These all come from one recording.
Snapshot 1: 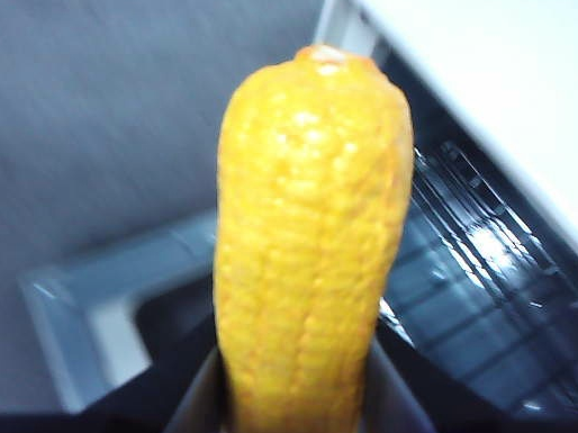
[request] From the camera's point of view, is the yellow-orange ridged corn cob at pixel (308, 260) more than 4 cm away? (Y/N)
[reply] Y
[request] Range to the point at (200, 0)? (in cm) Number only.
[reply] 49.6
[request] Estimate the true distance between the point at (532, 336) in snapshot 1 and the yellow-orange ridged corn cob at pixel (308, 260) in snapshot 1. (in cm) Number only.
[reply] 30.4
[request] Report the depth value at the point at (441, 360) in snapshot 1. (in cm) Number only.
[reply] 31.4
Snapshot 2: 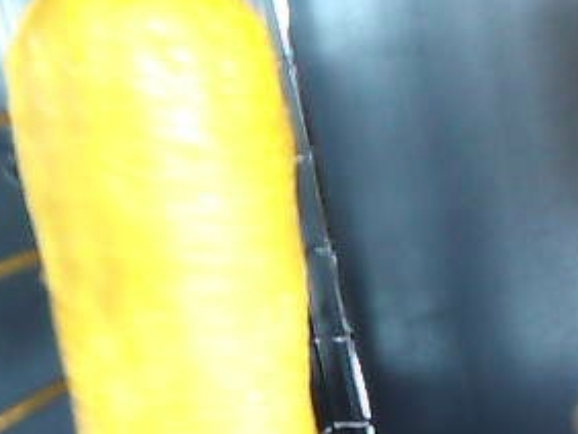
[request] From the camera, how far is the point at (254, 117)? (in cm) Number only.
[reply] 13.5
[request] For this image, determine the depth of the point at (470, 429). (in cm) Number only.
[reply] 32.1
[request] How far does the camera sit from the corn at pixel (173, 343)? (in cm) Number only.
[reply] 12.7
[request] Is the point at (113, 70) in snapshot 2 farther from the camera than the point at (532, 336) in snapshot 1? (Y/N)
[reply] N
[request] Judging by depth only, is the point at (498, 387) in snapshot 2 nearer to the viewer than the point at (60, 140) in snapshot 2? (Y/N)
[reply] N
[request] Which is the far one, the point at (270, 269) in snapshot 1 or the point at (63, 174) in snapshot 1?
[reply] point at (63, 174) in snapshot 1
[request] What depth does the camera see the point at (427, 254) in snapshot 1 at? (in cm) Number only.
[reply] 35.6
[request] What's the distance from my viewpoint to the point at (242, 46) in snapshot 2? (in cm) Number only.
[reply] 13.6
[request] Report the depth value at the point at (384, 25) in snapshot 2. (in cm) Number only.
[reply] 30.1
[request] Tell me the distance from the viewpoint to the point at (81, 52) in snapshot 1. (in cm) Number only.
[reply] 42.9
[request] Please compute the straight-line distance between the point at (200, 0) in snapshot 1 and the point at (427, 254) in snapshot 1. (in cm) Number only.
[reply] 33.0
